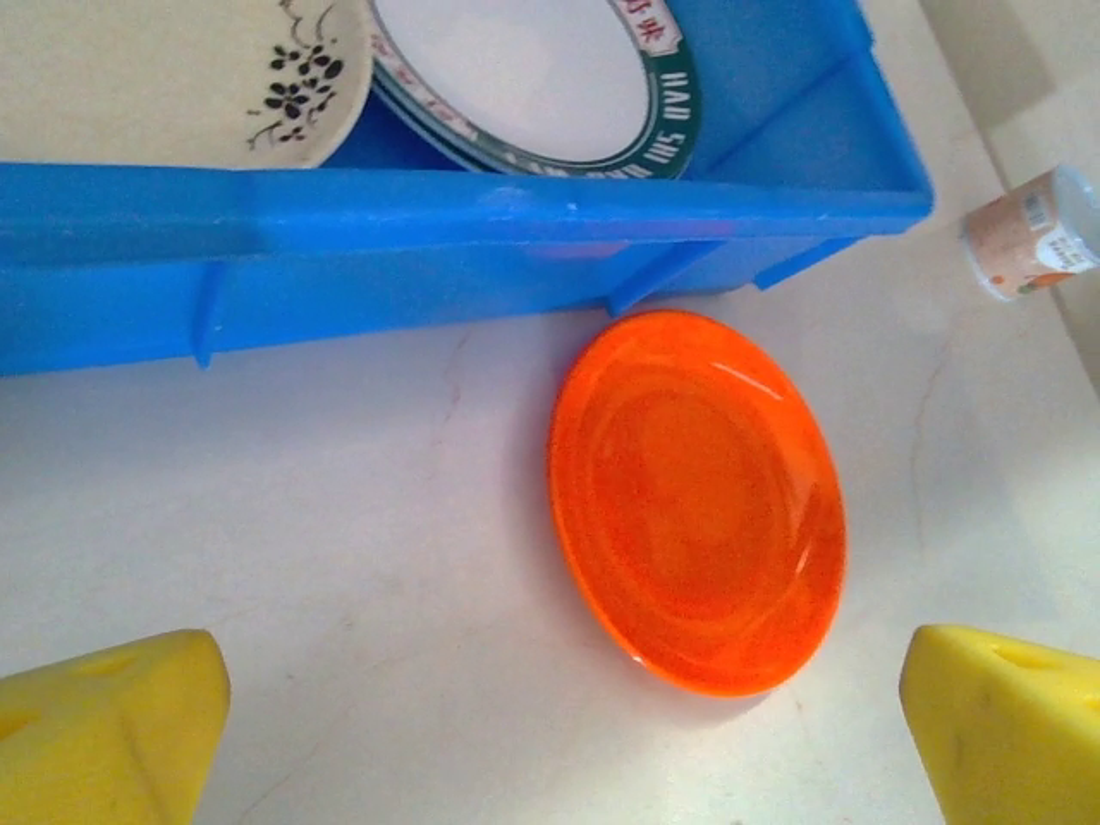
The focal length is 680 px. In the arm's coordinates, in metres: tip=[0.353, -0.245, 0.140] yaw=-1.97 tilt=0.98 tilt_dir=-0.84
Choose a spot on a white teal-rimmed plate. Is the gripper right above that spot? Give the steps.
White teal-rimmed plate: pixel (537, 86)
Where the gripper would land: (332, 680)
Offset right in the picture: about 0.049 m
Offset up in the picture: about 0.227 m
Picture right, in the arm's axes = (cos(yaw), sin(yaw)) = (cos(-1.97), sin(-1.97)) = (-0.389, -0.921)
Picture up, in the arm's axes = (-sin(yaw), cos(yaw)) = (0.921, -0.389)
Move = offset right * picture right + offset up * picture up = 0.049 * (-0.389, -0.921) + 0.227 * (0.921, -0.389) = (0.190, -0.133) m
Goal = tip + move = (0.353, -0.245) + (0.190, -0.133) = (0.543, -0.378) m
Length of the move = sqrt(0.190^2 + (-0.133)^2) = 0.232 m
Lined up (within 0.02 m)? 0.232 >= 0.02, so no
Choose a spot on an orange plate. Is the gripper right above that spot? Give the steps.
Orange plate: pixel (696, 490)
Where the gripper would land: (332, 680)
Offset right in the picture: about 0.137 m
Offset up in the picture: about 0.073 m
Picture right, in the arm's axes = (cos(yaw), sin(yaw)) = (cos(-1.97), sin(-1.97)) = (-0.389, -0.921)
Picture up, in the arm's axes = (-sin(yaw), cos(yaw)) = (0.921, -0.389)
Move = offset right * picture right + offset up * picture up = 0.137 * (-0.389, -0.921) + 0.073 * (0.921, -0.389) = (0.014, -0.155) m
Goal = tip + move = (0.353, -0.245) + (0.014, -0.155) = (0.367, -0.400) m
Length of the move = sqrt(0.014^2 + (-0.155)^2) = 0.156 m
Lined up (within 0.02 m)? 0.156 >= 0.02, so no
